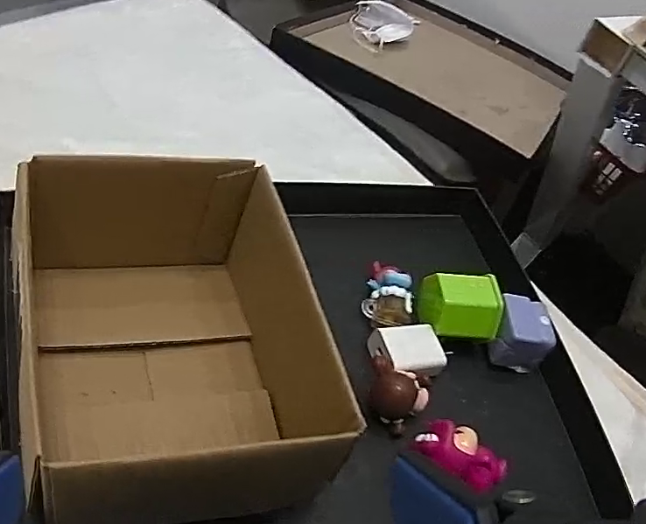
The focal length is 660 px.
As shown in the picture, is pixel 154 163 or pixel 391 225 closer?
pixel 154 163

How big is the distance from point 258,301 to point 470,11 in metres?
0.865

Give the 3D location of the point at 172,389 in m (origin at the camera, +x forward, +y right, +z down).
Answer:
(0.383, -0.091, 0.078)

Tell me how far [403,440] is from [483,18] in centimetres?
86.6

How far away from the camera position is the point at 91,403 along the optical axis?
356 mm

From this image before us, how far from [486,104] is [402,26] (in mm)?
176

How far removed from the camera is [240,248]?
43.7 cm

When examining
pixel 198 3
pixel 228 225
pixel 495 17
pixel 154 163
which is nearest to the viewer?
pixel 154 163

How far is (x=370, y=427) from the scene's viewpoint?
0.424 meters

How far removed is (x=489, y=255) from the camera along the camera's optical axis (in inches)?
22.72

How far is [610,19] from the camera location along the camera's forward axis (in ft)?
1.683

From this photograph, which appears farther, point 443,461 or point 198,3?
point 198,3

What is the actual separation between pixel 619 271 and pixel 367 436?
0.759 m

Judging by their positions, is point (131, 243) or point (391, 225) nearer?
point (131, 243)

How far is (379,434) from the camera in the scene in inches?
16.63

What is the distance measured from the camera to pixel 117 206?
0.396 meters

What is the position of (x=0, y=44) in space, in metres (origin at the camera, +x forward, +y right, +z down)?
(0.606, -0.332, -0.240)

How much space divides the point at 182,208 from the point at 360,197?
0.181m

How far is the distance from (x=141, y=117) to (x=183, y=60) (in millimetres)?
122

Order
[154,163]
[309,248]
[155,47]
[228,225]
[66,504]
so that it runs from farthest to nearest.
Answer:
[155,47] > [309,248] > [228,225] > [154,163] > [66,504]

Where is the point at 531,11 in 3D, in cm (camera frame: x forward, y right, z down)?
(99.6, 35.9, -41.4)

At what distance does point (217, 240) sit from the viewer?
1.461ft

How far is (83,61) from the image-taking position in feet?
2.034
